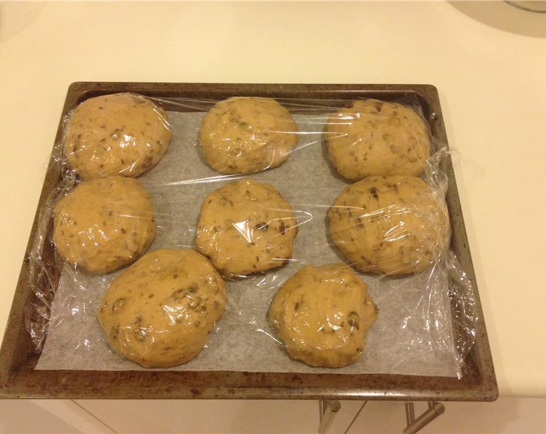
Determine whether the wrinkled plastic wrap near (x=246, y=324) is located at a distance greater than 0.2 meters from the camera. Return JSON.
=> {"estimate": true}
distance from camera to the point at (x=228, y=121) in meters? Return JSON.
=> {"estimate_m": 0.582}
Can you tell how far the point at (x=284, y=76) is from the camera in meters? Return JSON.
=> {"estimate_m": 0.696}
